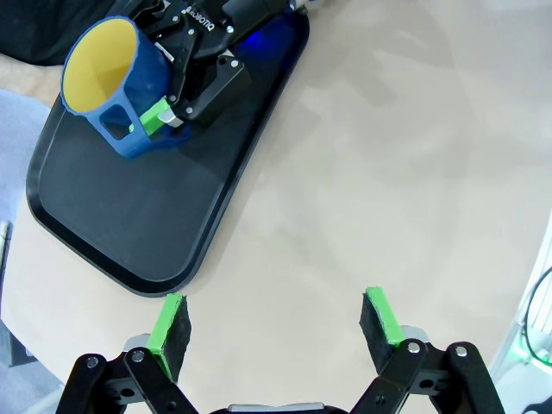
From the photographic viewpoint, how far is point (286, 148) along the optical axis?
284mm

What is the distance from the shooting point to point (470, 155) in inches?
10.38

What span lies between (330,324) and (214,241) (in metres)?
0.133

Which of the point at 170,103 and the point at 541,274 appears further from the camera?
the point at 541,274

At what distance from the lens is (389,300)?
268 millimetres

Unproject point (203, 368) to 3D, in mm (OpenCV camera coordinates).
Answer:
(-72, 158, 284)

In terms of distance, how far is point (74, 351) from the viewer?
0.990 ft

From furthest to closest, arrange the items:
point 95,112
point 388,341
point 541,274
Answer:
point 541,274 > point 95,112 > point 388,341

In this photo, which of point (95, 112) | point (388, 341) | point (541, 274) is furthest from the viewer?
point (541, 274)

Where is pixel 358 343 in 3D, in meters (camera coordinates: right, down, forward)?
(0.078, 0.123, 0.270)

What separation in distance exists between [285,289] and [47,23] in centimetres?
46.0

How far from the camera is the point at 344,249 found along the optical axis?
27.5 centimetres

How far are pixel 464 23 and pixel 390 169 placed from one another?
0.213 m

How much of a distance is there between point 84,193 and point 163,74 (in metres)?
0.179

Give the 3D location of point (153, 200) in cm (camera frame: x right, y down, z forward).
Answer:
(-12.0, -1.2, 29.2)

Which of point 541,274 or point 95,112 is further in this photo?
point 541,274

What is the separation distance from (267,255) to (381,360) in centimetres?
18.7

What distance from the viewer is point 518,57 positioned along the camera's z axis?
25.8 cm

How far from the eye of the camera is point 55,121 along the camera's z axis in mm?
309

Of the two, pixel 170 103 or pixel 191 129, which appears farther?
pixel 191 129

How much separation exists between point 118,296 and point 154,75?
0.743 feet

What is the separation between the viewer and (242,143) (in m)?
0.285

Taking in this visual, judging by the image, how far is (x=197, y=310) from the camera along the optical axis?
0.941 ft
